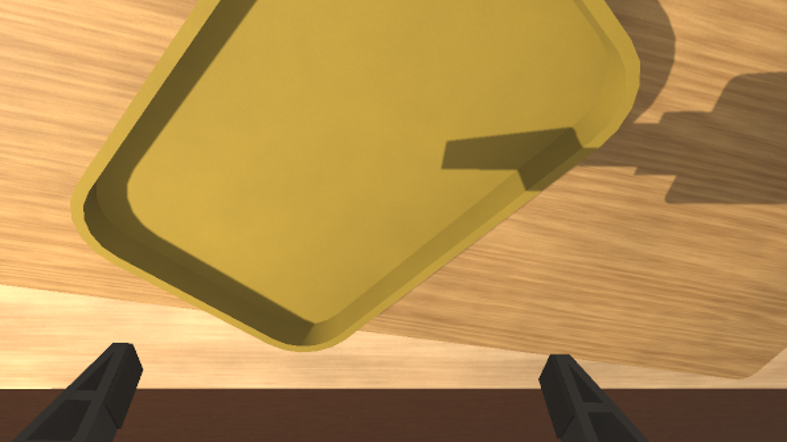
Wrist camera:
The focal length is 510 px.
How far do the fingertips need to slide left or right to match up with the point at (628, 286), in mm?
That's 150 mm right.
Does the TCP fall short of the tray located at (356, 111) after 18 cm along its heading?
no
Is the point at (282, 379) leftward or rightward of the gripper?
Hmm, left.
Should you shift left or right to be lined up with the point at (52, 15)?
It's left for the point at (52, 15).
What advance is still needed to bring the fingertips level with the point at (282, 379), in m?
About 0.101 m.
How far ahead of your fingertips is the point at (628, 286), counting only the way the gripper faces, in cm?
11.1 cm ahead.
